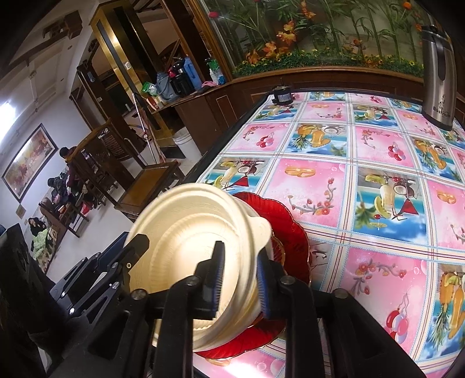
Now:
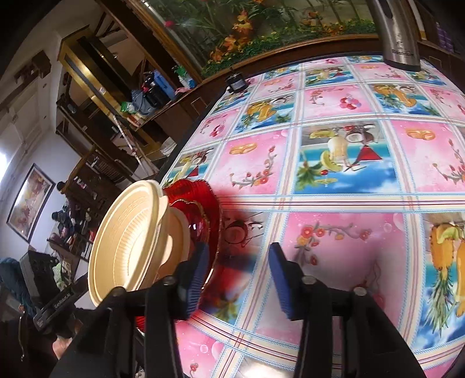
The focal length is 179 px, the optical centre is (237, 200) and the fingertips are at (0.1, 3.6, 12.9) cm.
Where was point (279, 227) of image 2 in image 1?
[341, 259]
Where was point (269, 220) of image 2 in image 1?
[332, 251]
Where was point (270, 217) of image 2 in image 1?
[333, 248]
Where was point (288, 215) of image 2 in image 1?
[349, 250]
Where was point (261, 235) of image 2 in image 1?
[325, 264]
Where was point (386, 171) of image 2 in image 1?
[420, 226]
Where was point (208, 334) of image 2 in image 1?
[267, 353]
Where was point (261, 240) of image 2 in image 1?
[325, 269]
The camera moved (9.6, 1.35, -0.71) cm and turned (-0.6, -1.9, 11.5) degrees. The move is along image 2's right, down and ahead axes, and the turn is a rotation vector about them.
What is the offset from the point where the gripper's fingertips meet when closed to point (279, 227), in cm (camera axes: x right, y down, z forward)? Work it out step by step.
Same point in image 1: (341, 259)
Lens distortion: too large to triangulate
Depth by eye ≈ 18.0 cm
Right of the camera ≈ 4.4 cm
Down from the camera ≈ 2.8 cm
Offset = (right, down, depth) − fingertips = (4.4, 2.8, 18.0) − (0.1, 3.6, 12.9) = (4.3, -0.8, 5.1) cm
Between the fingers? no
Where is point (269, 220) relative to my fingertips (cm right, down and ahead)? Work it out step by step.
Same point in image 1: (332, 251)
Lens distortion: too large to triangulate
Depth by eye ≈ 19.1 cm
Right of the camera = (x − centre x) × depth / focal length = (269 − 237) × 19.1 / 179 = 3.4 cm
Down from the camera = (y − centre y) × depth / focal length = (220 − 200) × 19.1 / 179 = 2.1 cm
Offset = (right, down, depth) − fingertips = (3.4, 2.1, 19.1) − (0.1, 3.6, 12.9) = (3.3, -1.5, 6.2) cm
Between the fingers? no
